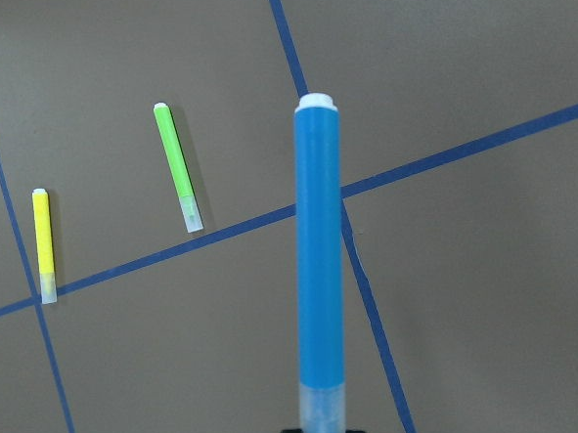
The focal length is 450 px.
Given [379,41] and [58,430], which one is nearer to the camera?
[379,41]

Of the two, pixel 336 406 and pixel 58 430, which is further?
pixel 58 430

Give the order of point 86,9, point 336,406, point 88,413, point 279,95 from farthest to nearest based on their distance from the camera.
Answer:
point 88,413, point 86,9, point 279,95, point 336,406

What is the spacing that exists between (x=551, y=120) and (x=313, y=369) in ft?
0.955

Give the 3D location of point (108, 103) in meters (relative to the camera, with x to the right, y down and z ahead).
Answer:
(-0.197, -0.123, 0.487)

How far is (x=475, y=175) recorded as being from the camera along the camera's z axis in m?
0.355

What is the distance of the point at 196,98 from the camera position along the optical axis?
0.445 metres

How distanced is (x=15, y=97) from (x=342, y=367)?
56.0 cm

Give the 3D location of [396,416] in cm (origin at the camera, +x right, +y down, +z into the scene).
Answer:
(9.2, 17.2, 39.0)

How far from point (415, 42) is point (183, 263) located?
11.79 inches

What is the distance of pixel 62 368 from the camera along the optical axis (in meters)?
0.536

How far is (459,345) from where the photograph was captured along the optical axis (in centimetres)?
36.7

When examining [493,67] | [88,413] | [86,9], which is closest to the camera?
[493,67]

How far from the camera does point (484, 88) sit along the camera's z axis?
13.73 inches

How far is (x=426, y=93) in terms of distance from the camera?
1.197 feet

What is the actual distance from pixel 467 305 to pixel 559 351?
0.071 metres

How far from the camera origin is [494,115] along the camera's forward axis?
1.140 ft

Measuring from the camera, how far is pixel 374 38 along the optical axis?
37.8cm

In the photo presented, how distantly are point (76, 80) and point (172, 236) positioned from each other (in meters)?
0.212

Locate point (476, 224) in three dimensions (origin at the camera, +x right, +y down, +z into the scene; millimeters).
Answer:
(148, 6, 357)

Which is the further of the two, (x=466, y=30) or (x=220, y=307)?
(x=220, y=307)

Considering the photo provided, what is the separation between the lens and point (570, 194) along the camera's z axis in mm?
332

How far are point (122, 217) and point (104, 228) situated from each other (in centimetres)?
3.0
